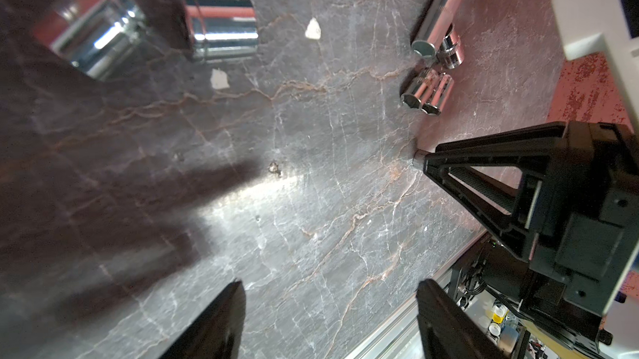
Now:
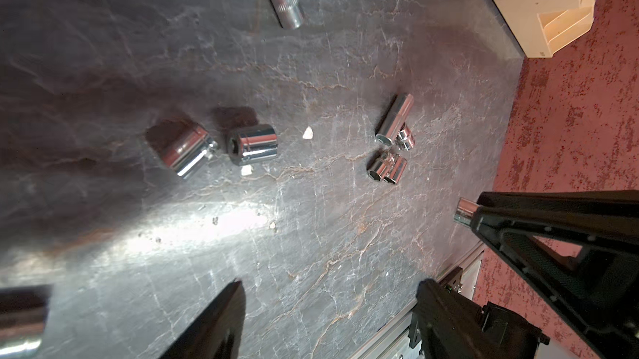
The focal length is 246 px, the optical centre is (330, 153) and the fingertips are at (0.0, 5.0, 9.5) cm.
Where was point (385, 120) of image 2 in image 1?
[425, 21]
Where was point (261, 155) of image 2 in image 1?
[228, 45]
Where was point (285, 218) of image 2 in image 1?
[291, 157]
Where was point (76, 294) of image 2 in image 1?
out of view
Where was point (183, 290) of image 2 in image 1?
[148, 258]
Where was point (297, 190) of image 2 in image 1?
[304, 118]
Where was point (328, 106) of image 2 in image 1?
out of view
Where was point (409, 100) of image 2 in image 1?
out of view
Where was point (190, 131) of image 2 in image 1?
out of view
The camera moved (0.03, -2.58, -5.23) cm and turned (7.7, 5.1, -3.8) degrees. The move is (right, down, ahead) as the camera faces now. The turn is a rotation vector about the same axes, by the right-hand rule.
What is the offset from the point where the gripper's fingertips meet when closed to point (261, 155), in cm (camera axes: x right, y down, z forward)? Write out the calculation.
Same point in image 1: (228, 45)
Lens distortion: small
Corrected for the turn = (228, 45) rotated by (-7.7, -5.1, 3.8) degrees = (214, 72)
Parallax in y = 72 - 155 = -83 px
Pixels from centre = 72 - 153 = -81 px
Depth = (focal length * move down - pixels from centre * move ahead) / parallax = (246 * (-2.58) - (-81) * (-5.23)) / (-83) = (-634.68 - 423.63) / (-83) = -1058.31 / (-83) = 12.8 cm
Right of the camera = (x - centre x) * depth / focal length = (261 - 330) * 12.8 / 246 = -3.6 cm
Down from the camera = (y - centre y) * depth / focal length = (155 - 153) * 12.8 / 246 = 0.1 cm
From the fingertips = (right, down, depth) - fingertips = (-3.6, 0.1, 12.8) - (0.0, 5.0, 9.5) = (-3.6, -4.9, 3.3) cm
If I closed now, would that point be between the fingertips? no
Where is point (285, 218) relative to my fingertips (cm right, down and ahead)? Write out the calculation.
Same point in image 1: (291, 157)
Lens distortion: small, but non-square pixels can throw off triangulation
Depth by eye ~ 17.3 cm
Right of the camera ~ -3.2 cm
Down from the camera ~ 4.2 cm
From the fingertips = (right, down, depth) - fingertips = (-3.2, 4.2, 17.3) - (0.0, 5.0, 9.5) = (-3.2, -0.8, 7.8) cm
If I closed now, would that point be between the fingertips? no
